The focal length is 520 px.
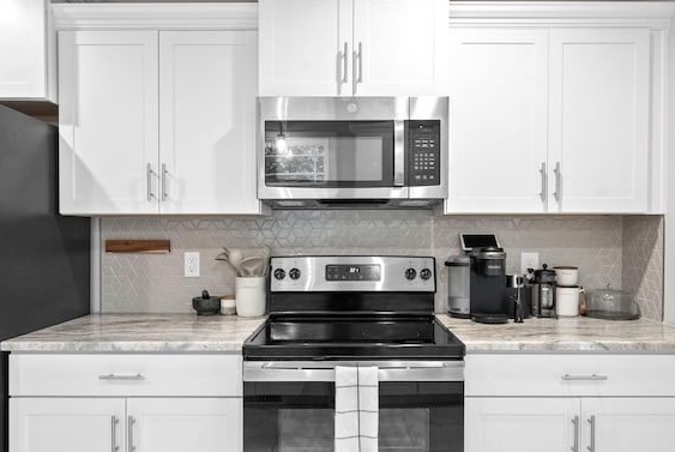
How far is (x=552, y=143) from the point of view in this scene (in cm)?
221

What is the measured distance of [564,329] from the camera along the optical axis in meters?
2.09

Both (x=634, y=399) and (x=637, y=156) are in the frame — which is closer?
(x=634, y=399)

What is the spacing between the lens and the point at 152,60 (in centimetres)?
224

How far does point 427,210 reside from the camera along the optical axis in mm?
2551

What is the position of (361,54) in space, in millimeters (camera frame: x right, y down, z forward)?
(100, -711, 2161)

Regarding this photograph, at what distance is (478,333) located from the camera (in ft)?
6.53

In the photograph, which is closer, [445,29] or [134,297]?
[445,29]

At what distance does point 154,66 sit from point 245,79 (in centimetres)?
39

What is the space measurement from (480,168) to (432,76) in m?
0.44

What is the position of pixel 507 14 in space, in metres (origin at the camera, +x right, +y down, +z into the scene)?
(0.73, -0.90, 2.20)

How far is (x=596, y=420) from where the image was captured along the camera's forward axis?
6.08 ft

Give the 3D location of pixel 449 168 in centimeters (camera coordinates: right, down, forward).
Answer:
(48, -25, 220)

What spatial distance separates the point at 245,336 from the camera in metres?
1.96

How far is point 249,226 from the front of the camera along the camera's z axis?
2571 mm

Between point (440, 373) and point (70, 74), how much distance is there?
1939mm

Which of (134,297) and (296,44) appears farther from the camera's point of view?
(134,297)

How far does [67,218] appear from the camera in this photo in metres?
2.36

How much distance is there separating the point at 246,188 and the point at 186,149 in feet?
1.00

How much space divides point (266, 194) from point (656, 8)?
1818 millimetres

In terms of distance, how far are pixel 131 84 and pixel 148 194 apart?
18.6 inches
